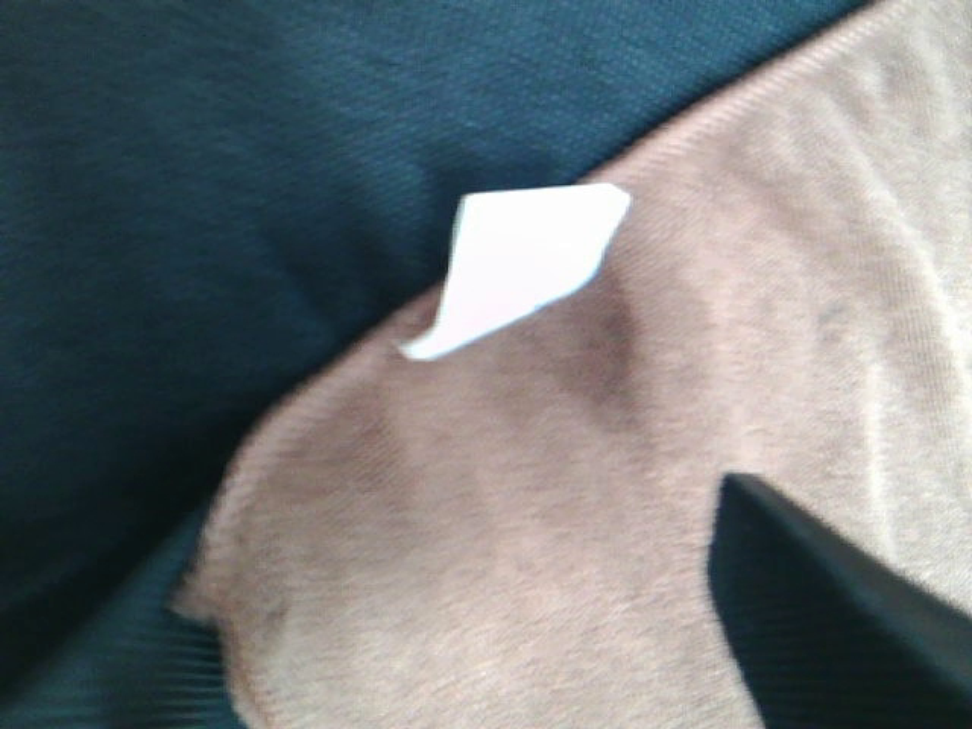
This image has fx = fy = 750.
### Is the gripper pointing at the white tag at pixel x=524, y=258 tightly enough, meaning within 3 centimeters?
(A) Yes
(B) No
(B) No

